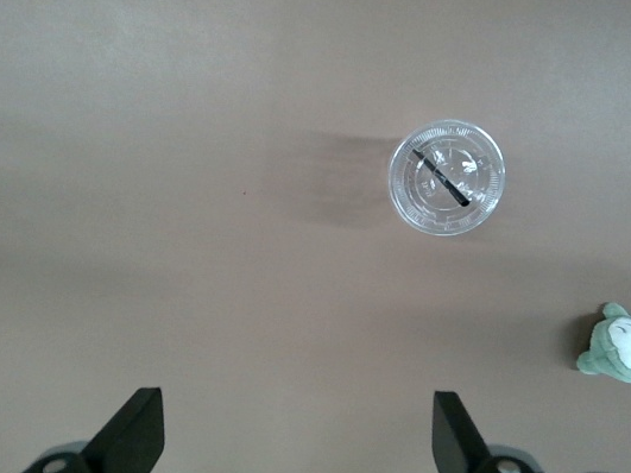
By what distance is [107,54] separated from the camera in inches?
19.87

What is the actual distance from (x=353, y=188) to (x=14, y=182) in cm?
39.3

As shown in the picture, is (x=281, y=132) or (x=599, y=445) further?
(x=599, y=445)

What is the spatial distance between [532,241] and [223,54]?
414mm

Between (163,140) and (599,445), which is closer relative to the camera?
(163,140)

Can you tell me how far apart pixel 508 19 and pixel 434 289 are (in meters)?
0.312

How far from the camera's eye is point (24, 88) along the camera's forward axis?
0.517 metres

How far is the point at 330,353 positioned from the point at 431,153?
0.301 m

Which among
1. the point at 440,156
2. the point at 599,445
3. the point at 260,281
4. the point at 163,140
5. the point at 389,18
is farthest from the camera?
the point at 599,445

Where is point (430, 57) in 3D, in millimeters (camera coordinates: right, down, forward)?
(126, -194, 493)

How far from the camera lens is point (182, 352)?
0.588 metres

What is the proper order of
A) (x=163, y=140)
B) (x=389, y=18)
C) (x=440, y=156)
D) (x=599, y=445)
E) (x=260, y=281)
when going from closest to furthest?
(x=440, y=156)
(x=389, y=18)
(x=163, y=140)
(x=260, y=281)
(x=599, y=445)

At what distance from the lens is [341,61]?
497 mm

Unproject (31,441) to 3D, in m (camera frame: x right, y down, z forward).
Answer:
(-0.380, 0.275, 0.627)

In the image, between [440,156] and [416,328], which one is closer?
[440,156]

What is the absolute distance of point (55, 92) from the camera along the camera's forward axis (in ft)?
1.695

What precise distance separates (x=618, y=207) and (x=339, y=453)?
1.539 ft

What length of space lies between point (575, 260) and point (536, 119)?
17.8 cm

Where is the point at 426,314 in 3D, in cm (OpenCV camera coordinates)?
(13.7, 9.6, 56.4)

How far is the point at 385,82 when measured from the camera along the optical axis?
0.501 meters

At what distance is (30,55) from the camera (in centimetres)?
50.8

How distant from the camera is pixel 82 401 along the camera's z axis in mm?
610

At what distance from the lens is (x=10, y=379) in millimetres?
606
